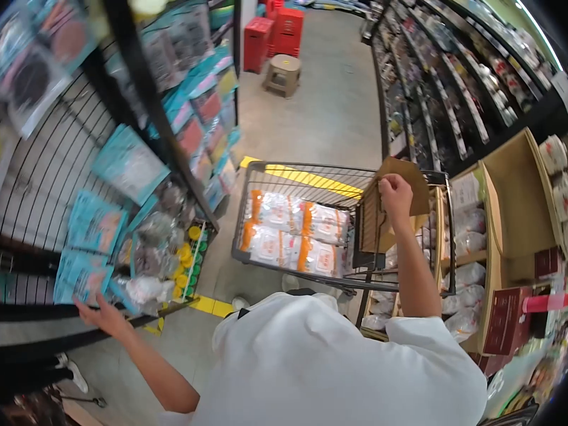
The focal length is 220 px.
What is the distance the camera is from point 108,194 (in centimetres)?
41.7

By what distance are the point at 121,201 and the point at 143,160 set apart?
0.151 metres

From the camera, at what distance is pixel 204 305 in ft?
3.997

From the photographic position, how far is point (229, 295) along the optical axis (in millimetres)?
1238

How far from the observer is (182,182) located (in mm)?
648

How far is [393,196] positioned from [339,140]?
1.813m

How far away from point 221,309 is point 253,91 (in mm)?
1764

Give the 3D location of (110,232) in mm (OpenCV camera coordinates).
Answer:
(-420, 48, 404)

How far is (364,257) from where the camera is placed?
2.576 ft

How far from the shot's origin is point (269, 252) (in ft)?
2.867

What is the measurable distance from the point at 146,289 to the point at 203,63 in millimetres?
725

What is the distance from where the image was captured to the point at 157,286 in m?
0.546

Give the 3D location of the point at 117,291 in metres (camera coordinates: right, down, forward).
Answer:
(-0.444, 0.214, 0.431)

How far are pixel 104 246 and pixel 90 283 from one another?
0.338ft

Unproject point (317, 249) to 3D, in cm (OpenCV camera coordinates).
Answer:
(14.8, 15.9, 95.3)

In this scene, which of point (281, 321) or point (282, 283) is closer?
point (281, 321)

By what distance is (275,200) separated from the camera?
3.105ft

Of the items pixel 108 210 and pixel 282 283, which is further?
pixel 282 283

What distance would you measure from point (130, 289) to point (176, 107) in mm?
531

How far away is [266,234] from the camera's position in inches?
35.12
